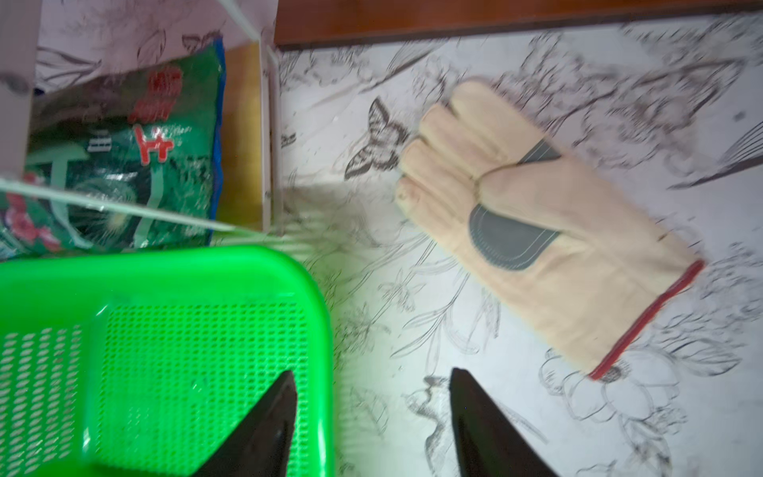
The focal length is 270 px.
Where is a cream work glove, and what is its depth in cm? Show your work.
Location: (549, 247)
Opposite edges: (483, 284), (588, 164)
Size in the image = √((588 − 483)² + (284 − 164)²) = 159 px
Actual size ≈ 13.3 cm
Depth = focal length × actual size / size in the image = 270 × 13.3 / 159 = 22.6 cm
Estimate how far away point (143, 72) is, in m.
0.255
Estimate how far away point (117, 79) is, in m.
0.253
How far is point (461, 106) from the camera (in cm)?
25.7
